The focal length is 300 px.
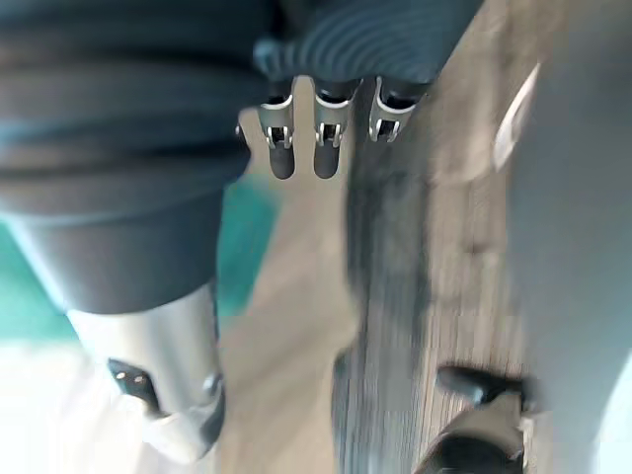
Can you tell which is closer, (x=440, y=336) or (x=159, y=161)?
(x=159, y=161)

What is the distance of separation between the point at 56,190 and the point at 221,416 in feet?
0.225

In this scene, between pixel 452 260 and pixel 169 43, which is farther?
pixel 452 260

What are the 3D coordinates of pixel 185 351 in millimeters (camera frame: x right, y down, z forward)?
(-28, 23, 68)

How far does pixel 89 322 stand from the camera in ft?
0.196

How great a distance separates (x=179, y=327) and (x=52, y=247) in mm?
27

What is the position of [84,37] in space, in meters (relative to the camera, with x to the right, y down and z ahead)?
(-0.028, -0.026, 0.036)

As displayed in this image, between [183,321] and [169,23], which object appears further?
[183,321]

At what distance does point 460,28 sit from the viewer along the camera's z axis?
66 mm

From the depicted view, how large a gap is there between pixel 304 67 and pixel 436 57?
0.107 feet

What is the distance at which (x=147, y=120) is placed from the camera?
43 mm

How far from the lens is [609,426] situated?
0.501 ft

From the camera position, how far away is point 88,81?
0.124ft

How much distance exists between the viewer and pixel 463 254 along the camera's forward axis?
601mm

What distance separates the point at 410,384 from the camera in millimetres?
688

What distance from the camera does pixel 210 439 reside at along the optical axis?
80 mm

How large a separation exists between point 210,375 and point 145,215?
0.150 feet

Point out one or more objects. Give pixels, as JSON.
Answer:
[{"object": "green cloth", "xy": [242, 238]}]
